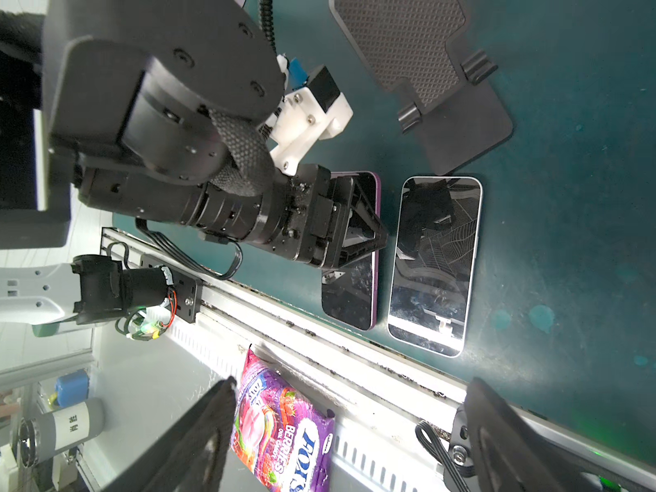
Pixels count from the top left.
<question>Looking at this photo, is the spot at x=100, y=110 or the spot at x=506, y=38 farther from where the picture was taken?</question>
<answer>spot at x=506, y=38</answer>
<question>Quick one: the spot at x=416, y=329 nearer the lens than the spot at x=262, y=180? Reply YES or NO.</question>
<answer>NO</answer>
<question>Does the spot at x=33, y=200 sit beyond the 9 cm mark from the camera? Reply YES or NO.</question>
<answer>YES</answer>
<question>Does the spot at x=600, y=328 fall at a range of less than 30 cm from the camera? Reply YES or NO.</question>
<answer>YES</answer>
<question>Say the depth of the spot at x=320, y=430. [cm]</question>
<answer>29.7</answer>
